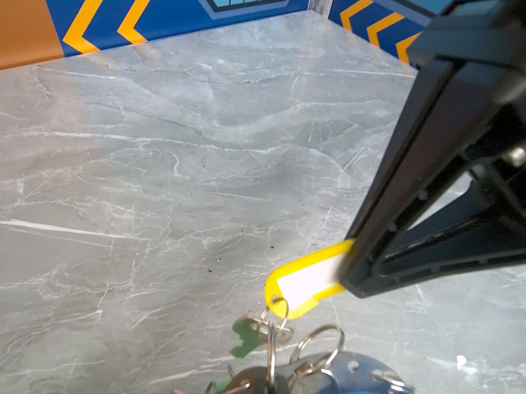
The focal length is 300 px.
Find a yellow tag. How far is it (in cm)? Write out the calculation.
Location: (304, 281)
Edge pixels: (303, 257), (322, 300)
Size in the image = √((322 - 303)² + (300 - 257)²) = 47 px
True size ≈ 2.1 cm
Depth = focal length × true size / size in the image = 300 × 2.1 / 47 = 13.4 cm
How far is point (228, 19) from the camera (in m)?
0.609
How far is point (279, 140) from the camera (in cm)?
39.1
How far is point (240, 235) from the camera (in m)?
0.292
